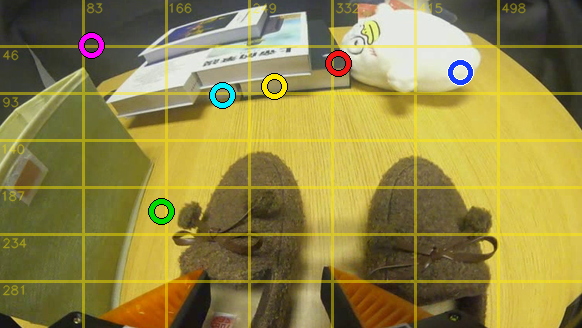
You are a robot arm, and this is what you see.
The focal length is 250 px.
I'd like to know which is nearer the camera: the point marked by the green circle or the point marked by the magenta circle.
The point marked by the green circle.
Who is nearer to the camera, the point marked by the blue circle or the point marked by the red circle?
The point marked by the blue circle.
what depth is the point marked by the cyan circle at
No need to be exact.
0.35 meters.
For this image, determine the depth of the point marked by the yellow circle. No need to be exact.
0.34 meters.
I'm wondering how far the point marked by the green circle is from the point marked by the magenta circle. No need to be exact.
0.75 meters.
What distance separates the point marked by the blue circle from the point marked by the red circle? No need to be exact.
0.17 meters.
